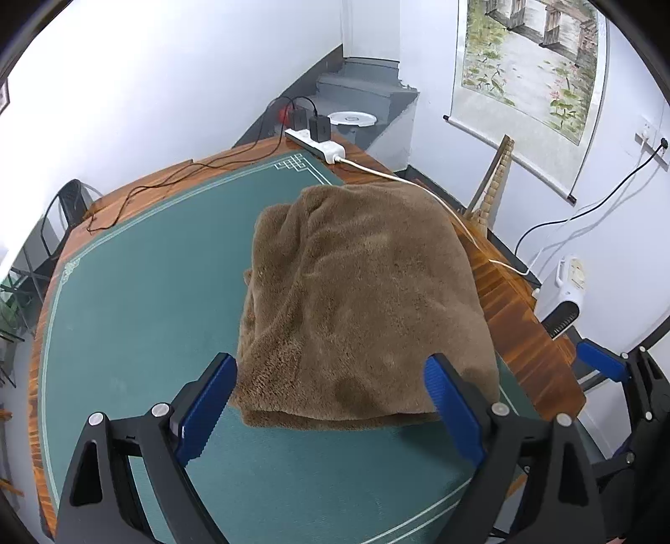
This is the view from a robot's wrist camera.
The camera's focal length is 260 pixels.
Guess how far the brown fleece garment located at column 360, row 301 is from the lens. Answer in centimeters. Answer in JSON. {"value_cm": 22.4}
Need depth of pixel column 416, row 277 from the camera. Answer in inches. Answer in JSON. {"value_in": 9.2}
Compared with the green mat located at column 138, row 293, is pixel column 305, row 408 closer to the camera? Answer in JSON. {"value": true}
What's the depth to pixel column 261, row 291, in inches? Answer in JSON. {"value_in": 9.2}
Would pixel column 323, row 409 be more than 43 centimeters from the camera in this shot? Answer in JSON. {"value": false}
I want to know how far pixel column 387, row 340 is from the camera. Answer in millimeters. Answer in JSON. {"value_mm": 200}
